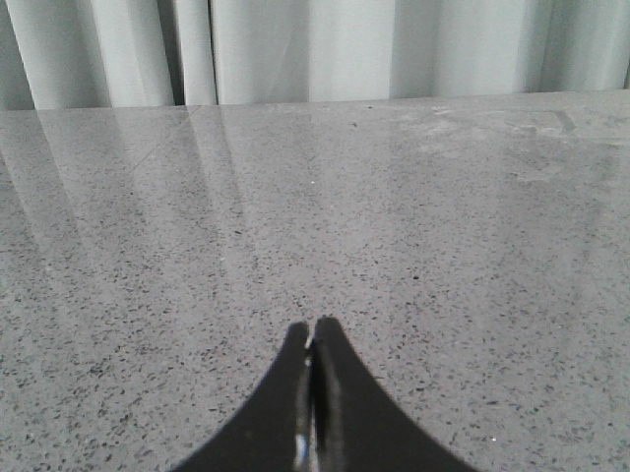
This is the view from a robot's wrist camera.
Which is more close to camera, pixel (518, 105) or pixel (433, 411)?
Pixel (433, 411).

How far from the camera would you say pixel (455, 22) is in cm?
61.2 cm.

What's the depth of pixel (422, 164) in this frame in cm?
43.1 cm.

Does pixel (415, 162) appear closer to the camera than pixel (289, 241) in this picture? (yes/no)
No.

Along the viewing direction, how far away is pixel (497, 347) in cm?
22.4 cm.

